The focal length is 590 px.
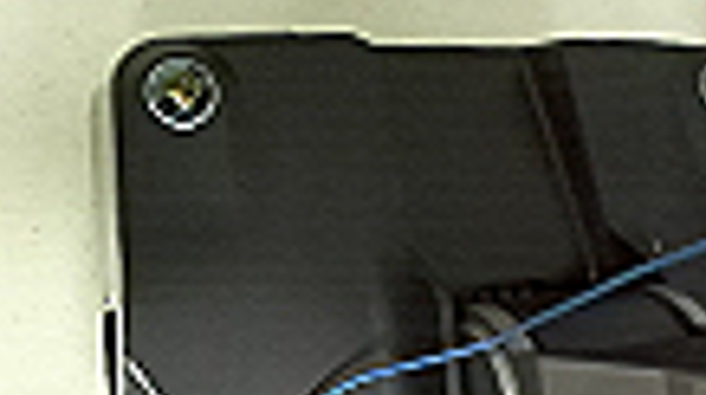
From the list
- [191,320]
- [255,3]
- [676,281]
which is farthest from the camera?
[255,3]

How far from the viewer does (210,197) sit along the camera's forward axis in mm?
440

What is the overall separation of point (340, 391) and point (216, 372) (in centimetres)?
8.9

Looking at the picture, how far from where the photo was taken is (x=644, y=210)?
0.556 m

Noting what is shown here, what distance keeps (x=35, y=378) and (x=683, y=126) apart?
732 mm

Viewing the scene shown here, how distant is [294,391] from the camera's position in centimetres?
42.0

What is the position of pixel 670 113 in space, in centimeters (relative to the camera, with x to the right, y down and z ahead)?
(31.2, -8.3, 59.7)

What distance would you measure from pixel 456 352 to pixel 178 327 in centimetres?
19.5

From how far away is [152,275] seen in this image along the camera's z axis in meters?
0.418

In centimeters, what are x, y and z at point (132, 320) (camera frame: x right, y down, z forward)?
(-15.6, 8.7, 40.8)

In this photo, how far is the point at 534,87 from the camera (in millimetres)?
599

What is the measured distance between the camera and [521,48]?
2.017 feet

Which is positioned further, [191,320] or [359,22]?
[359,22]

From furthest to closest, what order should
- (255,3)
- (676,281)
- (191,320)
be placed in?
1. (255,3)
2. (676,281)
3. (191,320)

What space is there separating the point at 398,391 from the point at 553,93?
33.0 cm

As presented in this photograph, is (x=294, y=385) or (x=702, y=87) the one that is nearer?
(x=294, y=385)

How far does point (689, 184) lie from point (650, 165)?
0.046 metres

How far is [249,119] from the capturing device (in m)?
0.461

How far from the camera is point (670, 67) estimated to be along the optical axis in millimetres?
608

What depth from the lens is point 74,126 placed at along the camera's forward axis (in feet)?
2.245

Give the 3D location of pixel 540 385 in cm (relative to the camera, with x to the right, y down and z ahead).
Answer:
(11.2, 11.3, 35.7)

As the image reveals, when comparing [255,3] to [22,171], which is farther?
[255,3]

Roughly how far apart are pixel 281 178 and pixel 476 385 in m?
0.206
